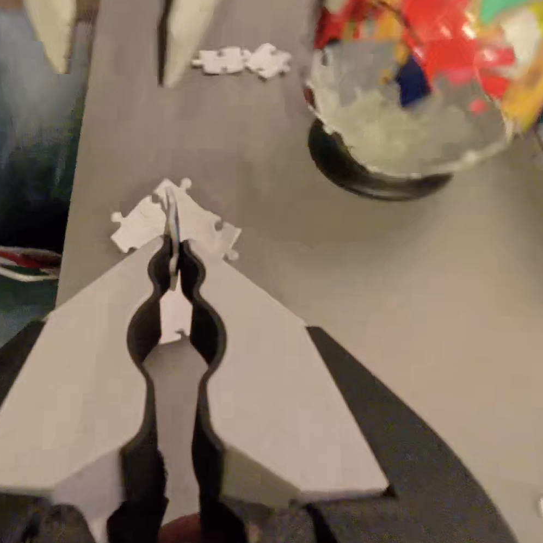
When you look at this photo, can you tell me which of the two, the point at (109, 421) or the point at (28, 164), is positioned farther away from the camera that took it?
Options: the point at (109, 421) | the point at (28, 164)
the point at (28, 164)

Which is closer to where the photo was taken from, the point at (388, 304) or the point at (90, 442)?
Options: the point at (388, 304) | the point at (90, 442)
the point at (90, 442)

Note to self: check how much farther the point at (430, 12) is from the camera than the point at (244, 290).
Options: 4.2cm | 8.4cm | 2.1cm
8.4cm

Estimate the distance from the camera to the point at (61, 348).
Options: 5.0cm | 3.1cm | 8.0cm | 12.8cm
8.0cm

